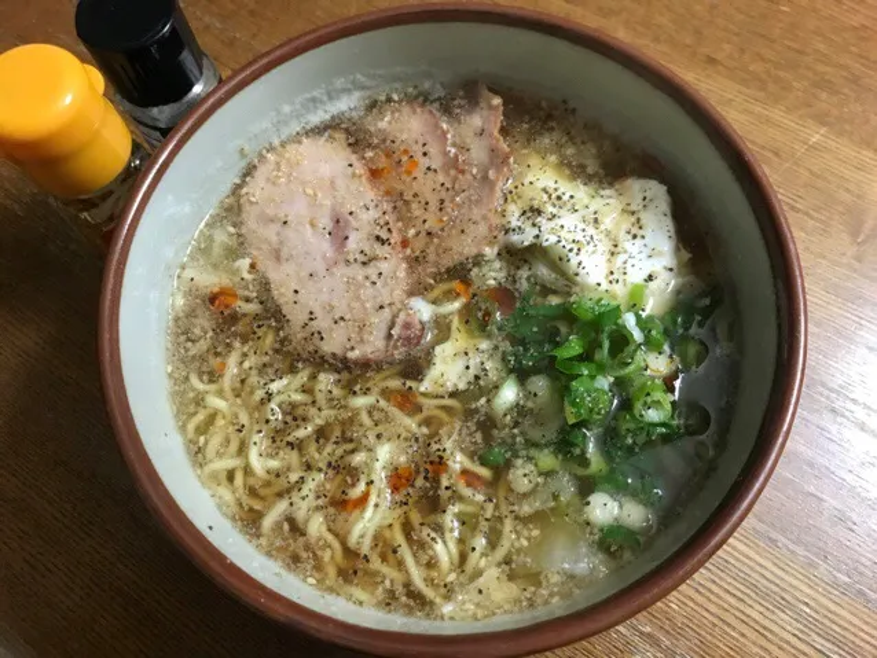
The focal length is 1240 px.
- the sliced pork chashu near (326, 246) breadth: 40 mm.
- the egg white near (597, 231) measured length: 54 mm.
- physical length of the sliced pork chashu near (326, 246): 65 mm.
- camera-to-sliced pork chashu near (326, 246) distance: 355 mm.
- the egg white near (597, 231) depth estimate: 342 mm.
